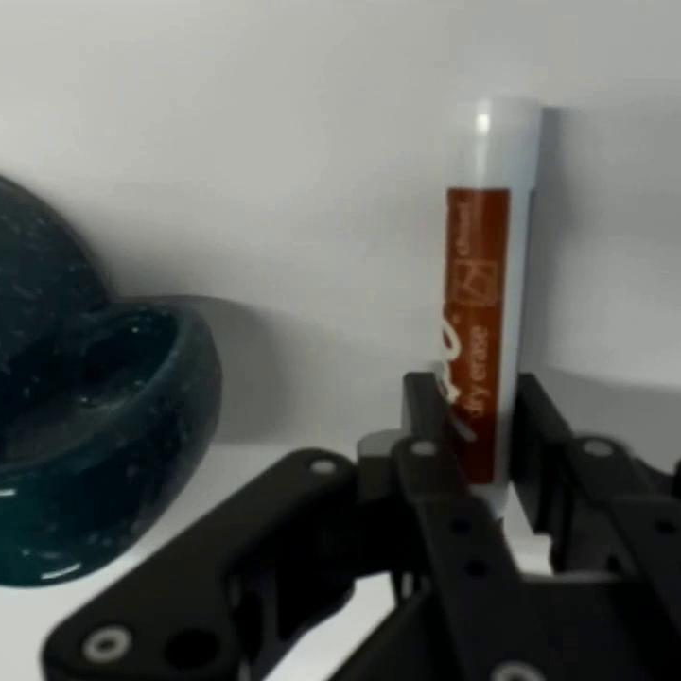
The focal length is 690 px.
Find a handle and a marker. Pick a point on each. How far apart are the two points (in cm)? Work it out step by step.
Handle: at (148, 486), depth ≈ 13.2 cm
Marker: at (481, 283), depth ≈ 15.0 cm
Offset across the image ≈ 7.8 cm
Depth offset = 15.0 - 13.2 = 1.8 cm
Distance = sqrt(offset across the image^2 + depth offset^2) = sqrt(7.8^2 + 1.8^2) = 8.0 cm
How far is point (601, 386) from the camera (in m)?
0.18
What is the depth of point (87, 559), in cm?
12.4
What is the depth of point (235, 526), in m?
0.10
